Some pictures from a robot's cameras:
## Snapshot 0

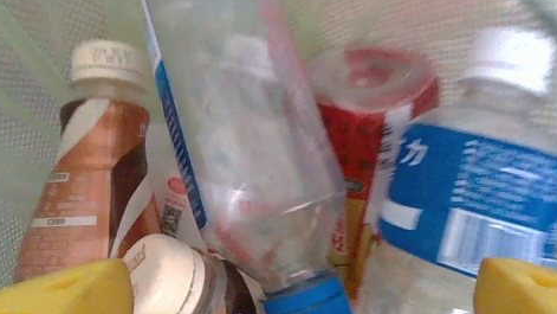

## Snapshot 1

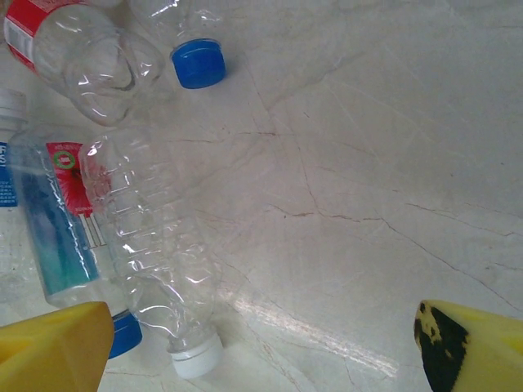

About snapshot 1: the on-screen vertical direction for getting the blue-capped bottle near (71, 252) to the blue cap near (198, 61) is up
